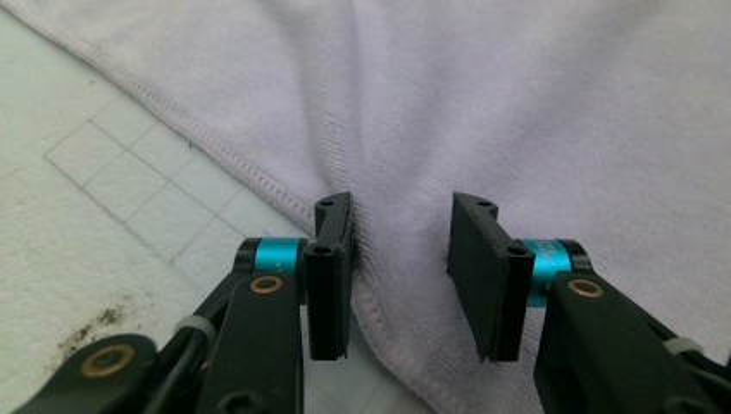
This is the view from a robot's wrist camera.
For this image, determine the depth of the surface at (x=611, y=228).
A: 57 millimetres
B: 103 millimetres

B: 103 millimetres

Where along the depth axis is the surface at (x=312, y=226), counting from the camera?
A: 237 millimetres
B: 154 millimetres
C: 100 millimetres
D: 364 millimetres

C: 100 millimetres

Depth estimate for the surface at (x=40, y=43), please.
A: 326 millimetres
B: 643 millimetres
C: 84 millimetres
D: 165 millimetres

D: 165 millimetres

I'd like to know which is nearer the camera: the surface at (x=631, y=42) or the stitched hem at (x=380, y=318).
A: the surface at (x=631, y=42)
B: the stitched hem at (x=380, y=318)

B: the stitched hem at (x=380, y=318)

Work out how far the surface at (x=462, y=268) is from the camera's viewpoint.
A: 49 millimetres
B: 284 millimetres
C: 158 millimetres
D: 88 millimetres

D: 88 millimetres

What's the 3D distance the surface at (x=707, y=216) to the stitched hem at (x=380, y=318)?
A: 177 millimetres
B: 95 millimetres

B: 95 millimetres

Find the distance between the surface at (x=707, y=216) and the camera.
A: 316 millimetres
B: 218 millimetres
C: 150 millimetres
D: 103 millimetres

D: 103 millimetres

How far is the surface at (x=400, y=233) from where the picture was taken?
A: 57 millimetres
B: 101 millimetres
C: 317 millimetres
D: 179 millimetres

B: 101 millimetres

